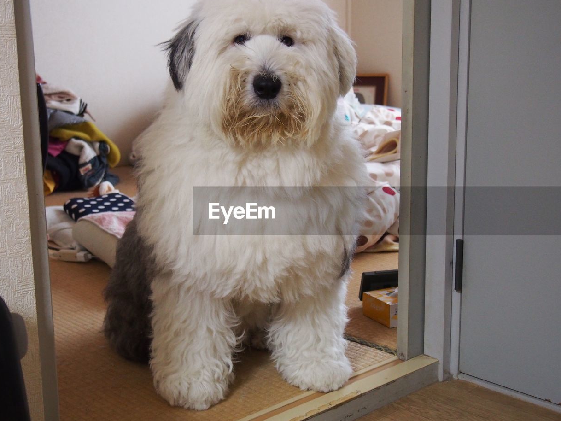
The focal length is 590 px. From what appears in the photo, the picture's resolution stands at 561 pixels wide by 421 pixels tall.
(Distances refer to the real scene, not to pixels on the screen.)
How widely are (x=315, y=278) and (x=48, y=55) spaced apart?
371 cm

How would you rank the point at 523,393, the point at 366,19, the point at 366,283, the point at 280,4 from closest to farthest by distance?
the point at 280,4 → the point at 523,393 → the point at 366,283 → the point at 366,19

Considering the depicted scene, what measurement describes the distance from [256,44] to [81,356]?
1101 millimetres

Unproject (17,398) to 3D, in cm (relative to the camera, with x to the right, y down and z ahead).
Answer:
(-34, 24, 77)

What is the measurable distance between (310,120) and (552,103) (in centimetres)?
57

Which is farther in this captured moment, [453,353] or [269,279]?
[453,353]

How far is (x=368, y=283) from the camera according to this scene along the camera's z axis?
2.19 metres

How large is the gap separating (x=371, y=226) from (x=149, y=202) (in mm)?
1541

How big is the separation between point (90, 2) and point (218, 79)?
3.75 metres

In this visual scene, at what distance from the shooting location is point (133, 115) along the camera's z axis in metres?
4.94

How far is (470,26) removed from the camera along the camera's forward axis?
1528 millimetres

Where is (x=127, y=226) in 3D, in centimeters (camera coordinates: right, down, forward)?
(-43, 4, 167)

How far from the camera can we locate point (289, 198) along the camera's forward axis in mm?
1388

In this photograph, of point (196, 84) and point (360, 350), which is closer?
point (196, 84)

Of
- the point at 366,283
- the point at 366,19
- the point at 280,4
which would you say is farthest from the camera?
the point at 366,19

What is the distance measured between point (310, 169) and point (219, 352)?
526 millimetres

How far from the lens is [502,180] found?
150 centimetres

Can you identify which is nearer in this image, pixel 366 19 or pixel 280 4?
pixel 280 4

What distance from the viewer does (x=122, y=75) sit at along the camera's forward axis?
190 inches

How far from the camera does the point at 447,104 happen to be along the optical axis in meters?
1.57

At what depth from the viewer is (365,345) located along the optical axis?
185 centimetres

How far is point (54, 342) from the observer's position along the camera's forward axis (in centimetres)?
107

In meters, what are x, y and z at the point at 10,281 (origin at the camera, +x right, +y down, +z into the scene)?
(-0.45, 0.12, 0.98)
